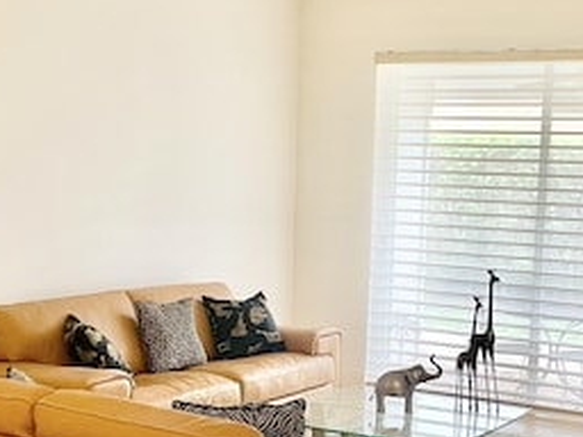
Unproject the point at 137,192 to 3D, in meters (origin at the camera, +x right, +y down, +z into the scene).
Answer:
(-0.91, -0.15, 6.44)

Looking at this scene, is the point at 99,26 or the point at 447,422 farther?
the point at 99,26

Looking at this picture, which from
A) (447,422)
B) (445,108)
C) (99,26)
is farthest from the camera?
(445,108)

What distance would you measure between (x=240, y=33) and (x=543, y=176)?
2212mm

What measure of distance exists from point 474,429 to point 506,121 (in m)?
2.93

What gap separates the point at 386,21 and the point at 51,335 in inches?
133

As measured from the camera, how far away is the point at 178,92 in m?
6.72

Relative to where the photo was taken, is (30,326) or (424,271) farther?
(424,271)

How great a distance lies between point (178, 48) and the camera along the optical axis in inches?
264

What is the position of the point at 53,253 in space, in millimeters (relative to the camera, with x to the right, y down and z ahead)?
(-1281, 198, 5873)

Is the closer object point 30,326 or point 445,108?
point 30,326

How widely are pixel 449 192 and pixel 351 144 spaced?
83 cm

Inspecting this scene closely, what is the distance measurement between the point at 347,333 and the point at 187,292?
1.58 metres

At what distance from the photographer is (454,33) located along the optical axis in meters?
7.16

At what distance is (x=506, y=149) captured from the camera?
697cm

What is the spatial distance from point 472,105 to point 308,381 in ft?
7.37

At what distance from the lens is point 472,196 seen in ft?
23.3

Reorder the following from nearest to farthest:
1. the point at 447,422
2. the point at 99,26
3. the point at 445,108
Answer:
the point at 447,422
the point at 99,26
the point at 445,108

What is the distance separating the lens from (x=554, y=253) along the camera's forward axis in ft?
22.2

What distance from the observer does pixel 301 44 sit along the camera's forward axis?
7823 mm

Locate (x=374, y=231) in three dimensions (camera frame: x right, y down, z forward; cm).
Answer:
(59, 9, 752)

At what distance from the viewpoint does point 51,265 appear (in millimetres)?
5861

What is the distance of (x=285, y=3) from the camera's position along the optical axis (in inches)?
302
